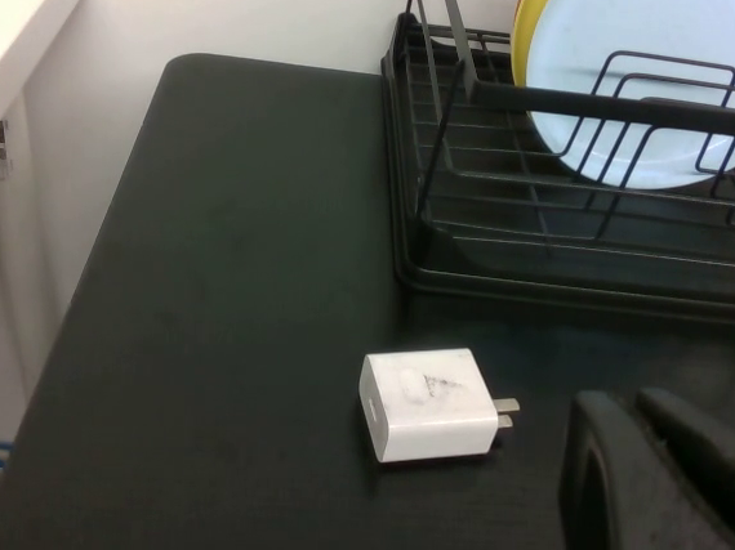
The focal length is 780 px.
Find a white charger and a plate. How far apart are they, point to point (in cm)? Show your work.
White charger: at (428, 405), depth ≈ 35.8 cm
Plate: at (638, 59), depth ≈ 50.5 cm
Difference across the image ≈ 24.8 cm
Depth difference = 50.5 − 35.8 = 14.7 cm
Total distance = √(difference across the image² + depth difference²) = √(24.8² + 14.7²) = 28.8 cm
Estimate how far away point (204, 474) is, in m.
0.348
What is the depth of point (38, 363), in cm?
89.2
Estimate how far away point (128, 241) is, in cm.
47.2
